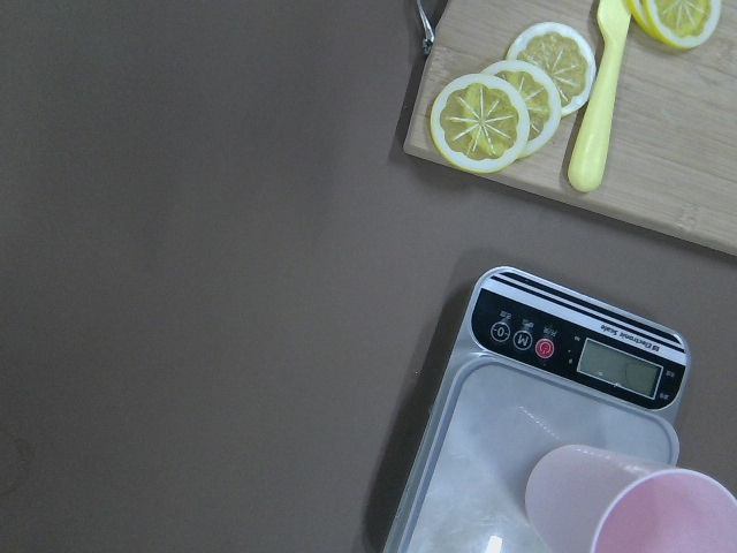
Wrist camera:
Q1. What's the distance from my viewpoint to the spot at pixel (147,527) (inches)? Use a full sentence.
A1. The camera's distance to the spot at pixel (147,527) comes out to 12.0in.

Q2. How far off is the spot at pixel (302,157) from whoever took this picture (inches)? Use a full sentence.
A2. The distance between the lens and the spot at pixel (302,157) is 12.7in.

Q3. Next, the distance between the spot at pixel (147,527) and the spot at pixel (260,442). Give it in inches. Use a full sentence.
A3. A straight line from the spot at pixel (147,527) to the spot at pixel (260,442) would be 3.1in long.

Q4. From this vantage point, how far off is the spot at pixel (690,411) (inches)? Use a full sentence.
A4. The camera's distance to the spot at pixel (690,411) comes out to 13.9in.

